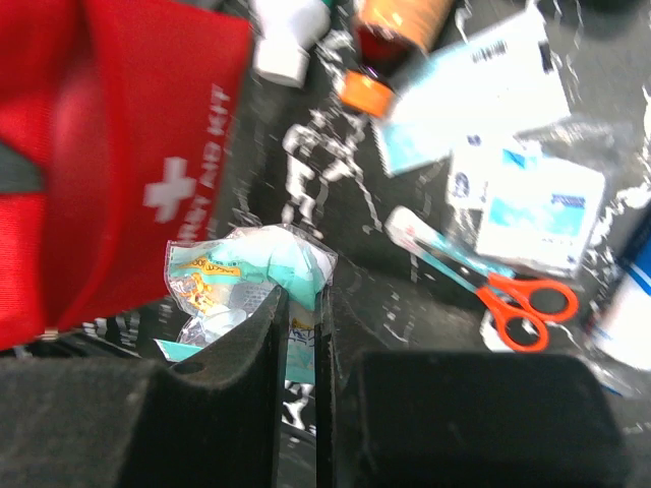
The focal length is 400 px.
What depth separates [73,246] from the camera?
203 mm

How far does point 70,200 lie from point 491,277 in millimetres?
224

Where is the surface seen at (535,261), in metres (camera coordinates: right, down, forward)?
(0.108, 0.007, 0.206)

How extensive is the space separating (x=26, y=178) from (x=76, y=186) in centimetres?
2.1

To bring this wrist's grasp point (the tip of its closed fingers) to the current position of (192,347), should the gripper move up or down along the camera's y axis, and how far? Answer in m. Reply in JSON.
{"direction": "down", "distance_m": 0.021}

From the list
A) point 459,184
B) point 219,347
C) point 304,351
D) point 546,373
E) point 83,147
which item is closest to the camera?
point 546,373

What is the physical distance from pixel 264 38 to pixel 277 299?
18.7cm

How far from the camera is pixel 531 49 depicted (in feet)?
0.685

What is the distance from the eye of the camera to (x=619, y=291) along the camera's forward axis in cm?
19.0

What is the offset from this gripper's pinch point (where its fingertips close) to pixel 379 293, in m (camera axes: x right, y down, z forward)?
(0.043, 0.012, 0.108)

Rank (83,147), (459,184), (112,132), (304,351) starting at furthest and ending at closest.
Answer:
(459,184)
(83,147)
(112,132)
(304,351)

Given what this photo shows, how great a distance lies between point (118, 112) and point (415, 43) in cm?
14.7

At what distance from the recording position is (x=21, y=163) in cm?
17.9

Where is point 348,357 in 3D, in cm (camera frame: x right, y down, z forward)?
(0.4, 2.1, 7.8)

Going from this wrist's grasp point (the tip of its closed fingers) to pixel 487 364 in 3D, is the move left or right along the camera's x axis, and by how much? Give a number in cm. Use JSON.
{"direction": "right", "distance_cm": 2.2}

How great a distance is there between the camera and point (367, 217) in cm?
25.7

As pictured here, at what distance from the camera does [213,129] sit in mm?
227

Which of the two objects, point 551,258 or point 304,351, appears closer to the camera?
point 304,351

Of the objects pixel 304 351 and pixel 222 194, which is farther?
pixel 222 194

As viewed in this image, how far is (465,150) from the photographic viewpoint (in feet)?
0.703

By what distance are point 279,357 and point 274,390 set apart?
1.3cm

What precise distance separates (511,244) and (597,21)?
11.8cm

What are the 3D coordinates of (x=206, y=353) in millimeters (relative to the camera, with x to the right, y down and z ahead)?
(-25, 22, 82)

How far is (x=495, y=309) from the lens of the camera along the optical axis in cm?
22.5

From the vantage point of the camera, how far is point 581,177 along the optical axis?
0.637ft

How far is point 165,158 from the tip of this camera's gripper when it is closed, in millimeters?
109
